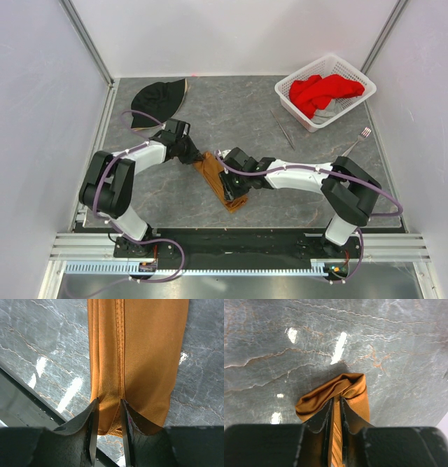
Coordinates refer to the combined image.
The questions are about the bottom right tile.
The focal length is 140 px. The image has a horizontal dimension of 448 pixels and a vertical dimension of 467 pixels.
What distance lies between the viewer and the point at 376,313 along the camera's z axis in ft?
0.457

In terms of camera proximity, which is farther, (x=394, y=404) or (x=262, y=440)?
(x=394, y=404)

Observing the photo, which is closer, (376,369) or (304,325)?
(304,325)

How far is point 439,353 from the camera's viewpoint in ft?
0.866

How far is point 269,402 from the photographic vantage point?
0.128 meters

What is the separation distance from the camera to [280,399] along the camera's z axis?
0.132 metres

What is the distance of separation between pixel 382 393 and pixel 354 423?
0.160 m

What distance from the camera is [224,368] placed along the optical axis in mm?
96

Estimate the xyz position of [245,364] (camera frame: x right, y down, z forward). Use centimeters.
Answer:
(-6.9, -1.4, 10.2)

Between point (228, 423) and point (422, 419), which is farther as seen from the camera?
point (422, 419)

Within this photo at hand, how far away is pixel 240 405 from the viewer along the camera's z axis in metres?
0.115

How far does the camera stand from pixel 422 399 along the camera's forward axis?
0.343 meters

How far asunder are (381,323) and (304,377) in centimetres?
10.2

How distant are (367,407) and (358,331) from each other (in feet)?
0.334

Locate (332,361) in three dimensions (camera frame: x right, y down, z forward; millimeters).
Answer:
(-6, -22, 142)

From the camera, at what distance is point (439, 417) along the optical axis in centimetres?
57.3

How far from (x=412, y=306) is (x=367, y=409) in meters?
0.139
